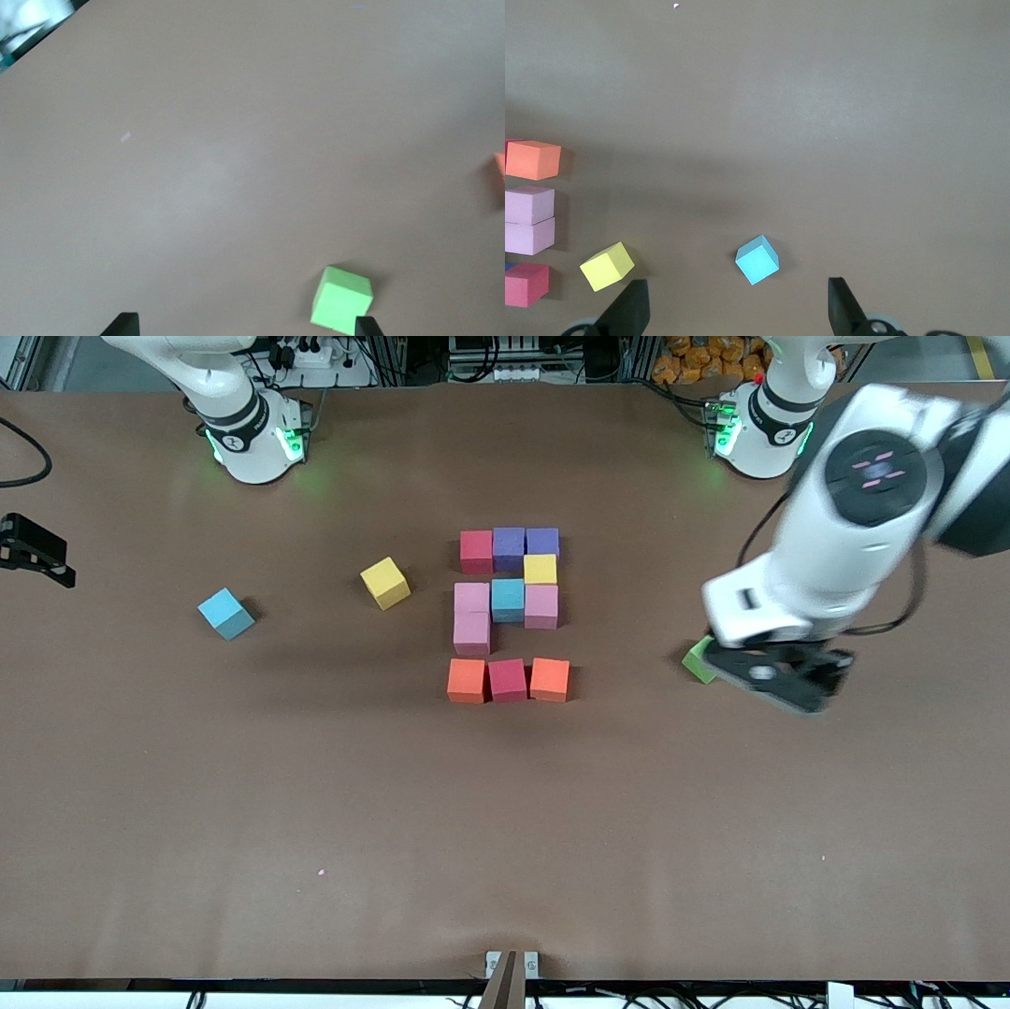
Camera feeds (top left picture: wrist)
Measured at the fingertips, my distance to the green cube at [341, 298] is 31.7 cm.
